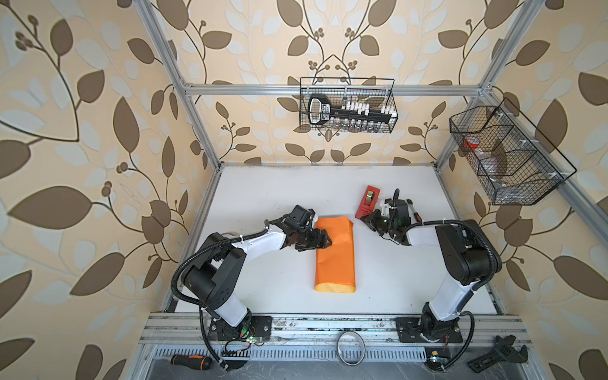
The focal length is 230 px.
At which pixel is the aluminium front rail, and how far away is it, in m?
(308, 337), 0.742 m
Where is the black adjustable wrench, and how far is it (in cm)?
(504, 351), 70.7 cm
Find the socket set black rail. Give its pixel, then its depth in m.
(320, 111), 0.858 m
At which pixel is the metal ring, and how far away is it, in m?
(363, 341), 0.742 m
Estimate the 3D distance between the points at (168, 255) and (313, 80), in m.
0.874
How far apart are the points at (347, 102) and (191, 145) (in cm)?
71.3
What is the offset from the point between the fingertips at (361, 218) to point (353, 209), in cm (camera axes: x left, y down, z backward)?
2.1, -3.3, -6.4
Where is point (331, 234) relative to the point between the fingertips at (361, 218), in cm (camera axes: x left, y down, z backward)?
13.3, 5.0, 9.1
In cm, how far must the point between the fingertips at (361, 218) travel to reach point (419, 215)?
26.2
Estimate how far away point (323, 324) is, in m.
0.768
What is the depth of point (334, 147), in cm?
118.0
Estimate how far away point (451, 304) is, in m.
0.580
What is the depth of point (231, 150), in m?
1.205
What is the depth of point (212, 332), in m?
0.744
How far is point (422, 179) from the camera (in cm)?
116.6
